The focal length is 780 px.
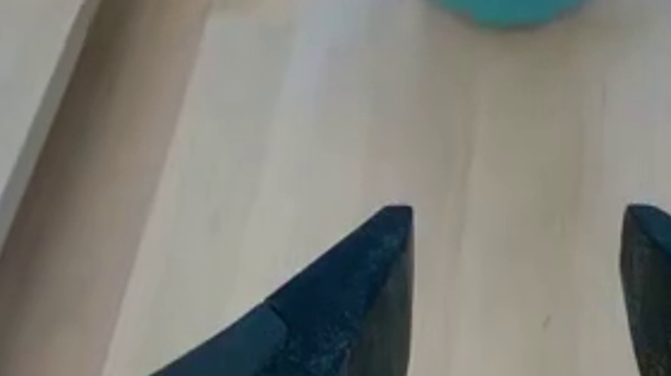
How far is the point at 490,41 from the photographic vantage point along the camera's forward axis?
36.2cm

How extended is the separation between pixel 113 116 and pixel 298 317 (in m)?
0.328

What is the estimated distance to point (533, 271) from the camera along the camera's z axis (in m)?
0.314

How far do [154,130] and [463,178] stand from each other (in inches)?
5.77

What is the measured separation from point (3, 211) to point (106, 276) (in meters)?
0.051

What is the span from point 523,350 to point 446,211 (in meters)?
0.066

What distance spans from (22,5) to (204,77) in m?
0.085

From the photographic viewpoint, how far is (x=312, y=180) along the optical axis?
350mm

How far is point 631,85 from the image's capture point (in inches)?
13.30

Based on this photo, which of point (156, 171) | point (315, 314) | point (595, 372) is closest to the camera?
point (315, 314)

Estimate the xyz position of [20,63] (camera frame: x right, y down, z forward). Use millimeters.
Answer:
(-133, -54, 346)

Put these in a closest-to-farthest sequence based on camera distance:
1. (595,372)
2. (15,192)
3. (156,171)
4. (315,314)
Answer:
(315,314) < (595,372) < (15,192) < (156,171)

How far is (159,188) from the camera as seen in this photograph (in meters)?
0.363

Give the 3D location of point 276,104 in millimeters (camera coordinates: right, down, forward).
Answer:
(-26, -40, 370)

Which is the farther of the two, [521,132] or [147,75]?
[147,75]

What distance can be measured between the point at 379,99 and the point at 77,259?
0.485ft

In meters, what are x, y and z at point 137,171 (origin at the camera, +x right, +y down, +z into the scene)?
(-0.088, -0.009, 0.368)

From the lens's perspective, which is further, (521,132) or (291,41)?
(291,41)

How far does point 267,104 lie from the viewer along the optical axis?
371 millimetres

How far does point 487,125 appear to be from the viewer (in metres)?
0.344

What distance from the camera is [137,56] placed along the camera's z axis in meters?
0.395

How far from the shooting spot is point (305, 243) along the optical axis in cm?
33.9

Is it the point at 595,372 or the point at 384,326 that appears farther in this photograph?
the point at 595,372
